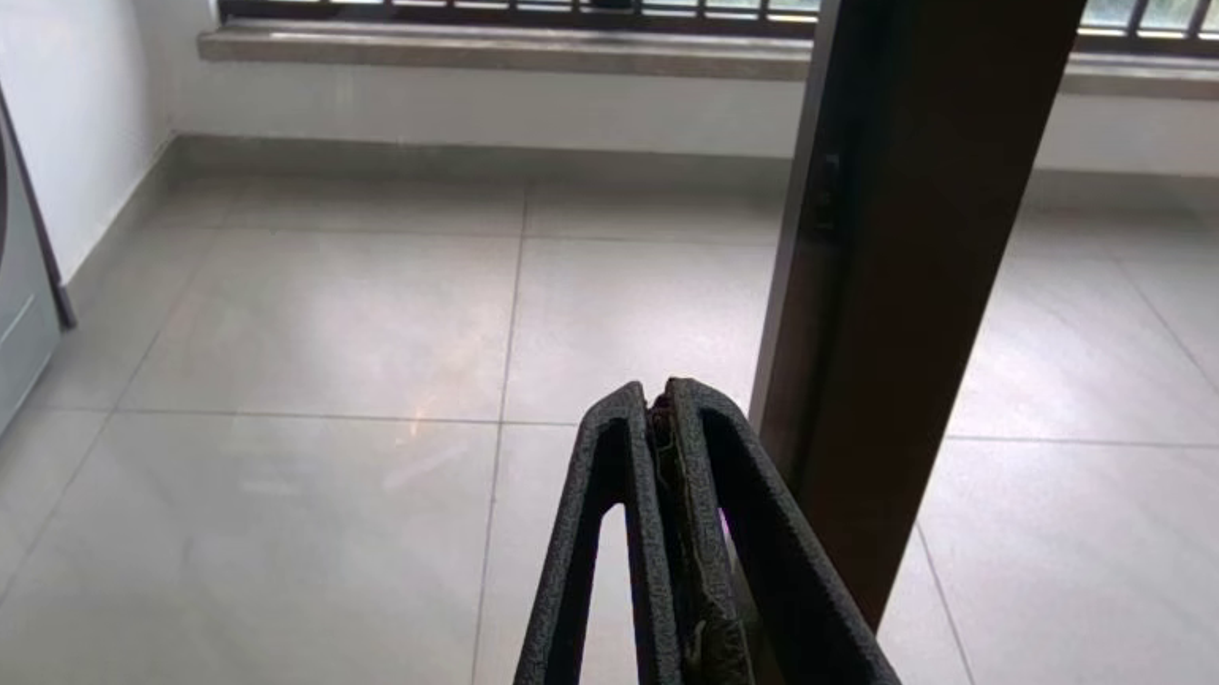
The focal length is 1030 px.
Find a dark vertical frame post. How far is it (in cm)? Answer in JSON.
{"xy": [934, 59], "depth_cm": 50.1}
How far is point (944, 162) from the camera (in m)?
0.535
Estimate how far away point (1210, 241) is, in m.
2.058
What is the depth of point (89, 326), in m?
1.738
